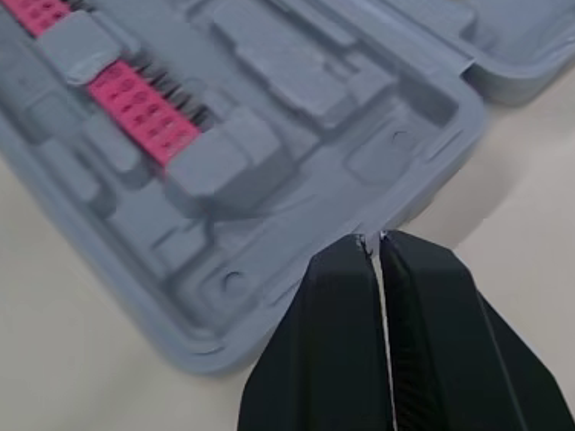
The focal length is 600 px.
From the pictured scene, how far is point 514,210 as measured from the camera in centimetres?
18.9

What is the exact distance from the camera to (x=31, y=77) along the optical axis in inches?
8.86

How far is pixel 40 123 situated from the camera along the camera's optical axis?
21.5cm

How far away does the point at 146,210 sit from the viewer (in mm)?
192

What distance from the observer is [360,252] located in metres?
0.087

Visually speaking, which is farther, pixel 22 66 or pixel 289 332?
pixel 22 66

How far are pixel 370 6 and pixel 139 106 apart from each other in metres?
0.089

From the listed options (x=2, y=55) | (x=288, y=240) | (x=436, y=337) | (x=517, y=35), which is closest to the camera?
(x=436, y=337)

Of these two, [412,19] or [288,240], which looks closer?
[288,240]

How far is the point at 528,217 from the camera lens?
18.8 centimetres

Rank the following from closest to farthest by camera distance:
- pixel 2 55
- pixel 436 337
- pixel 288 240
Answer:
pixel 436 337, pixel 288 240, pixel 2 55

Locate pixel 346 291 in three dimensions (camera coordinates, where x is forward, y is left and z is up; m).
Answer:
(0.076, -0.008, -0.009)

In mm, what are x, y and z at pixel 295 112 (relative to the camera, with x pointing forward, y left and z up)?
(199, -3, 34)

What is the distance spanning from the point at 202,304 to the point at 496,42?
13.6 centimetres

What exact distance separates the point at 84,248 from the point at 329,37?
10.7cm

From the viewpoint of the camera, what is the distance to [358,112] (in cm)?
19.5

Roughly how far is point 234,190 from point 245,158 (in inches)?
0.42

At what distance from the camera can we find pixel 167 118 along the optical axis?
20.0 centimetres

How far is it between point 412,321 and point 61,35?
19.4 centimetres

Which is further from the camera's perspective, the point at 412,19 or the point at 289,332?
the point at 412,19

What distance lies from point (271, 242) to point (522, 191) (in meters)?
0.083

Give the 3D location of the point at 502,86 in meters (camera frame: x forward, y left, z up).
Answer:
(0.192, -0.070, 0.042)

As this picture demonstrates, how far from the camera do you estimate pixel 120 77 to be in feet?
0.689
